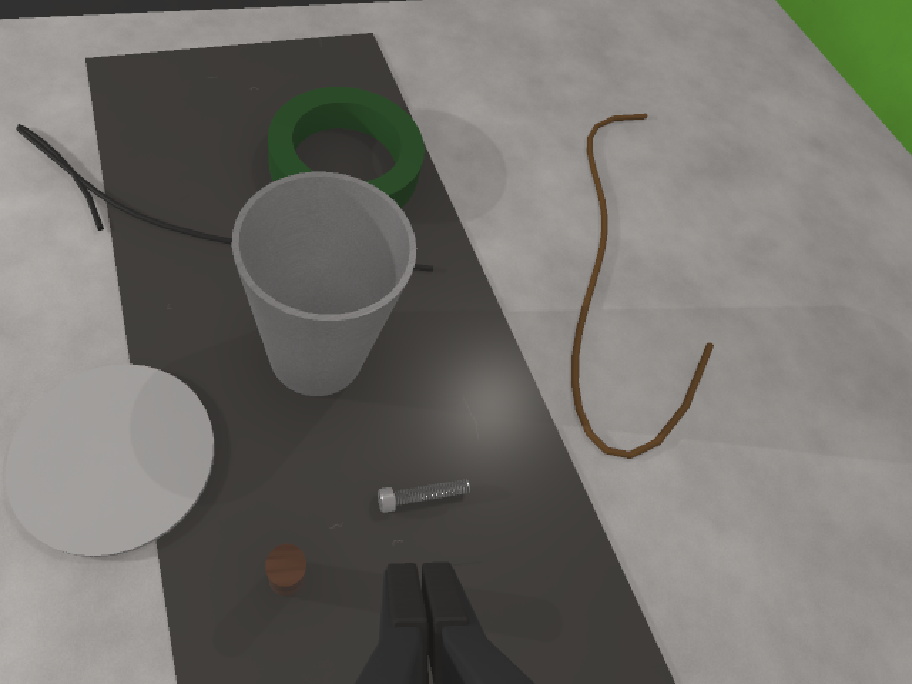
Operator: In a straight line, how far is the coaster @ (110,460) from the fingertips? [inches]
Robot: About 8.8 in
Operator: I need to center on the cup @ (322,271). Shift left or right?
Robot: Left
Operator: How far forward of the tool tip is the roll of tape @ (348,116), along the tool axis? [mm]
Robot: About 313 mm
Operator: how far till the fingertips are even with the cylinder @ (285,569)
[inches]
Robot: About 4.3 in
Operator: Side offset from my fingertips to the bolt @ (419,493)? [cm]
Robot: Right 1.6 cm
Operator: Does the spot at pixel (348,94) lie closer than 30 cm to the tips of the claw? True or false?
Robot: False
